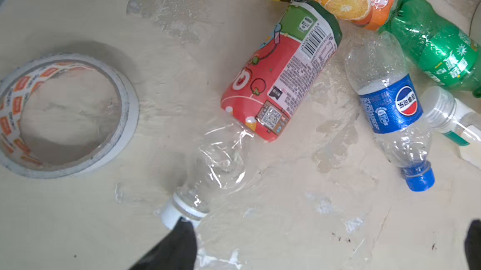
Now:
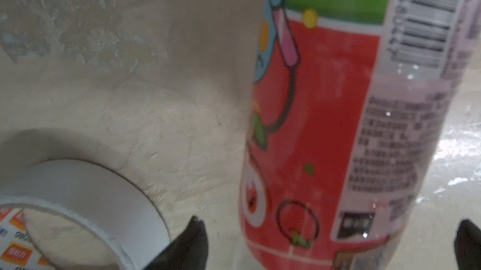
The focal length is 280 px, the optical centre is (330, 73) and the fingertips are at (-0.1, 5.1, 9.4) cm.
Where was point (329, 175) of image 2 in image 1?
[275, 72]
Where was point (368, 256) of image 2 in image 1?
[274, 111]
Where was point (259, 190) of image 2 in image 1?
[247, 76]
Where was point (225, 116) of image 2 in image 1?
[212, 80]
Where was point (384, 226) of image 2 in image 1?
[283, 101]
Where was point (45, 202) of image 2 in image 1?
[106, 70]
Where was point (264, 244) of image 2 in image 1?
[240, 94]
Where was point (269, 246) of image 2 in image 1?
[242, 95]
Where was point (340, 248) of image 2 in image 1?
[268, 99]
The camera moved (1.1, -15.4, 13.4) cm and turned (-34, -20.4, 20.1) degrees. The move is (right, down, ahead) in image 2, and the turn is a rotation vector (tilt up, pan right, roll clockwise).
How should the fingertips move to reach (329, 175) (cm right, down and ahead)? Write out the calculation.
In image 1: (275, 72)
Lens distortion: small
Corrected for the turn = (275, 72) rotated by (34, 20.4, -20.1) degrees = (346, -109)
Disparity in y = -109 − 175 = -284 px
Pixels from centre = -109 − 73 = -182 px
Depth = (focal length × move down − pixels from centre × move ahead) / disparity = (280 × (-15.4) − (-182) × 13.4) / (-284) = (-4312 − (-2438.8)) / (-284) = -1873.2 / (-284) = 6.6 cm
Right of the camera ≈ 0.0 cm
Down from the camera ≈ 2.2 cm
From the fingertips = (right, down, depth) − fingertips = (0.0, 2.2, 6.6) − (-0.1, 5.1, 9.4) = (0.1, -2.9, -2.8) cm
Is that point where the fingertips would close? no
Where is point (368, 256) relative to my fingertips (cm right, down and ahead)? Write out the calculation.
In image 1: (274, 111)
Lens distortion: small
Corrected for the turn = (274, 111) rotated by (34, 20.4, -20.1) degrees = (361, -63)
Disparity in y = -63 − 256 = -319 px
Pixels from centre = -63 − 73 = -136 px
Depth = (focal length × move down − pixels from centre × move ahead) / disparity = (280 × (-15.4) − (-136) × 13.4) / (-319) = (-4312 − (-1822.4)) / (-319) = -2489.6 / (-319) = 7.8 cm
Right of the camera ≈ 1.1 cm
Down from the camera ≈ 4.8 cm
From the fingertips = (right, down, depth) − fingertips = (1.1, 4.8, 7.8) − (-0.1, 5.1, 9.4) = (1.2, -0.3, -1.6) cm
Is that point where the fingertips would close? yes
